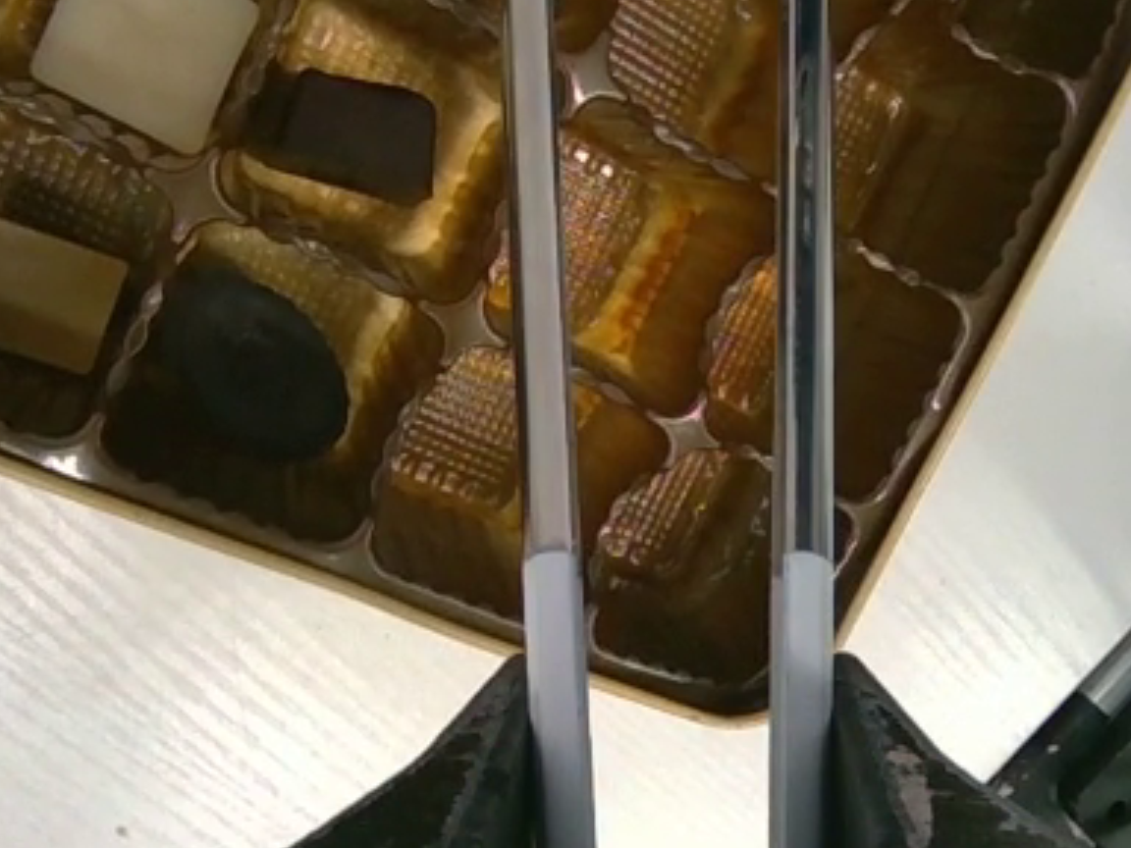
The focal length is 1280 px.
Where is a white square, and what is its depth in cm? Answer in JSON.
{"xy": [142, 27], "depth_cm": 19.6}
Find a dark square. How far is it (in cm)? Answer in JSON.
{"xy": [346, 133], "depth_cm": 20.4}
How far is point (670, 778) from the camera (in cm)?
30.4
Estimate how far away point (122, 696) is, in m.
0.251
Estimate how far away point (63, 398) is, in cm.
19.5
